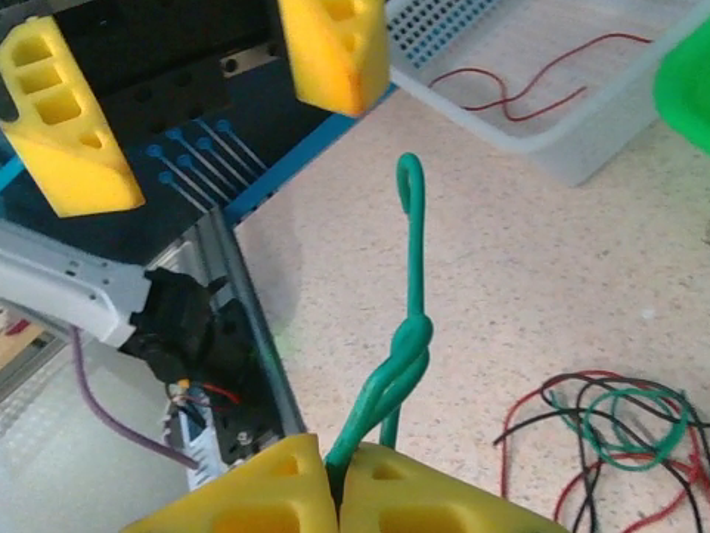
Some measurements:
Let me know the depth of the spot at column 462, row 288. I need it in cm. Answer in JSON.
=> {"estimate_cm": 52.2}
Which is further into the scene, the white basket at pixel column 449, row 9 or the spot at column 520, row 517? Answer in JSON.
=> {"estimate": "white basket at pixel column 449, row 9"}
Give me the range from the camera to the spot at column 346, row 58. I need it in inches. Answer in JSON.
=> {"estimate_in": 6.7}
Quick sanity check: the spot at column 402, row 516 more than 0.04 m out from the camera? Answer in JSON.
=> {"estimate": true}
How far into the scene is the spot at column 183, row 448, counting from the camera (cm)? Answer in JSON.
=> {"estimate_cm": 60.6}
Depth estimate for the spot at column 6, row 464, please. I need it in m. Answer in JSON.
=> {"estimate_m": 0.781}
